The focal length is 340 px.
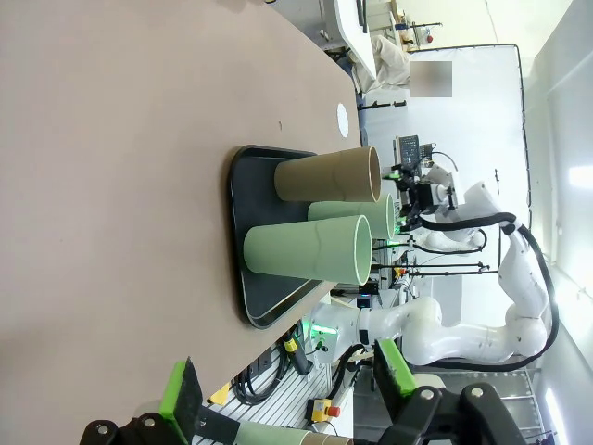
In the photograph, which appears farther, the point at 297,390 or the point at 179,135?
the point at 297,390

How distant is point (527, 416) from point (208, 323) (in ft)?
13.666

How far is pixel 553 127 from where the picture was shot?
8.693ft

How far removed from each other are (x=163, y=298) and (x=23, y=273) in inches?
6.03

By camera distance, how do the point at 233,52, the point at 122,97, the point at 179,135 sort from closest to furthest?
the point at 122,97
the point at 179,135
the point at 233,52

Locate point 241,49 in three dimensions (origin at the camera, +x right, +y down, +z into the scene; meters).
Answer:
(-0.072, -0.265, 0.444)

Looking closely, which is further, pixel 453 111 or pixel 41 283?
pixel 453 111

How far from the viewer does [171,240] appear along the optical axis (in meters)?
0.334

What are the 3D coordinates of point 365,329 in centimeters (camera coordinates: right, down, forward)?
(21.5, 28.5, 91.6)

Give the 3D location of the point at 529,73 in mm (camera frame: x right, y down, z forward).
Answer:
(2507, -1634, 2613)

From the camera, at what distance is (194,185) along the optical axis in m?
0.366

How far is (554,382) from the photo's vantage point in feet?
8.650

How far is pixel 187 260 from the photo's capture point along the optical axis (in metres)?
0.356

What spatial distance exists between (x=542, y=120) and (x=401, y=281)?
7.955ft

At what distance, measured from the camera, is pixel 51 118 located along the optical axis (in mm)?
204

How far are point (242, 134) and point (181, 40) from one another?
0.529 feet

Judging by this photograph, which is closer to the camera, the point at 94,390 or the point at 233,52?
the point at 94,390

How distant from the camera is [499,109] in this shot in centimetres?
253.3

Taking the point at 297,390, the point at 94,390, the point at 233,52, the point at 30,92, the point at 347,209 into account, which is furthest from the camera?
the point at 297,390

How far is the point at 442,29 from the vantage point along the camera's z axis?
9.201 feet

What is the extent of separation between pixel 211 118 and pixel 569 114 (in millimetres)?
3592

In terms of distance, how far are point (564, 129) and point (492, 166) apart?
1.018m

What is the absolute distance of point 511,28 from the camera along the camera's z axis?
252.9cm
